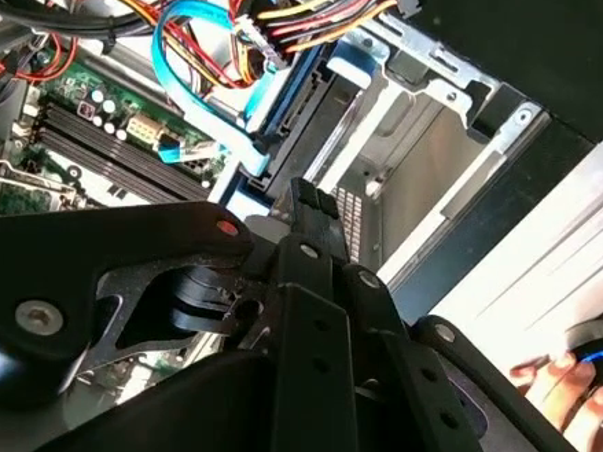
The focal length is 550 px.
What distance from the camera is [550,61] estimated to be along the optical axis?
0.176 meters

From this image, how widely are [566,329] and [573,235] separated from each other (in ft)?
0.298

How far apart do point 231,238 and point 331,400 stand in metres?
0.048

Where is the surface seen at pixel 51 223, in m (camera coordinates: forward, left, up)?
(0.089, 0.042, 0.000)

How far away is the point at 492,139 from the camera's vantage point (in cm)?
19.8

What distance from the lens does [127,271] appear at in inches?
3.57

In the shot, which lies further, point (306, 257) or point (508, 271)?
point (508, 271)

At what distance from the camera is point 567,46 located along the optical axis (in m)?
0.173

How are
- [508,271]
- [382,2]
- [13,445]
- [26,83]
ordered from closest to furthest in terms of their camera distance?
[13,445] → [382,2] → [26,83] → [508,271]

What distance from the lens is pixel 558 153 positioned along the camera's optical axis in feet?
0.623

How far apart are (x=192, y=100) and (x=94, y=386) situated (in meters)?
0.364

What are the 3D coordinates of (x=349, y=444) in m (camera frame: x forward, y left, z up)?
(0.070, -0.006, -0.029)

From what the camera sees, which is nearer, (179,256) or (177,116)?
(179,256)

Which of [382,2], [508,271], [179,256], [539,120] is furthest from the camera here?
[508,271]

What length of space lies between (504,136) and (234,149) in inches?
3.76

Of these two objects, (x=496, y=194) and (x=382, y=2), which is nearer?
(x=382, y=2)

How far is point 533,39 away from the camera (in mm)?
173

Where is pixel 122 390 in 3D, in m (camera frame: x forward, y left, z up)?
(0.480, 0.163, -0.150)

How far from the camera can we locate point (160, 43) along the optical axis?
0.201m

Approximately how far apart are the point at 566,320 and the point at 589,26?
1.092 ft

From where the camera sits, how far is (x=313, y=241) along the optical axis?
0.131 m

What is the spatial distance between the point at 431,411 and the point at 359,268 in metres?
0.057

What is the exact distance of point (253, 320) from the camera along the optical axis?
114 millimetres
